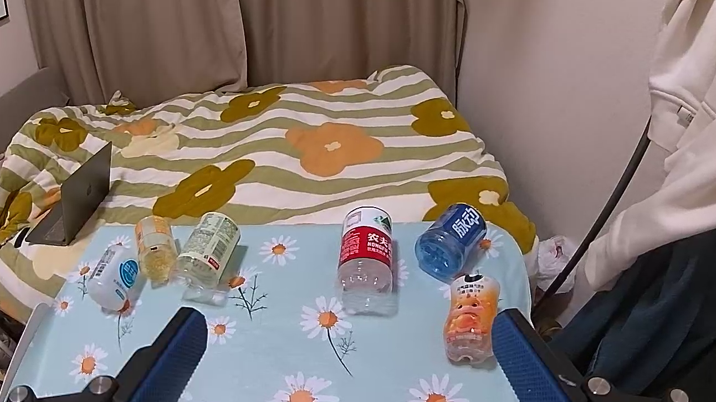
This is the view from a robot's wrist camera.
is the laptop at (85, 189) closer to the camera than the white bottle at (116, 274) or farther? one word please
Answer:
Farther
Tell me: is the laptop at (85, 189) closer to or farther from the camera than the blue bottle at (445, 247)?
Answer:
Farther
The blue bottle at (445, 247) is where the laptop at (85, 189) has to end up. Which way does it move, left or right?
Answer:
Right
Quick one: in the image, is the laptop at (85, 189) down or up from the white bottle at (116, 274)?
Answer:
Up
